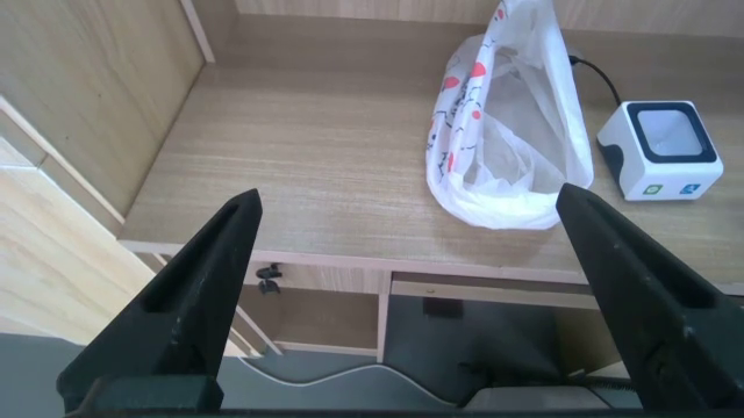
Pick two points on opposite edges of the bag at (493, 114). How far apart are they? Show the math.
True span ≈ 16.9 cm
Edges: (434, 114), (581, 114)
Span in the image = 581 − 434 = 147 px
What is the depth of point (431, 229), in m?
0.45
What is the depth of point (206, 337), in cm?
8.9
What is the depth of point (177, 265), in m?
0.09
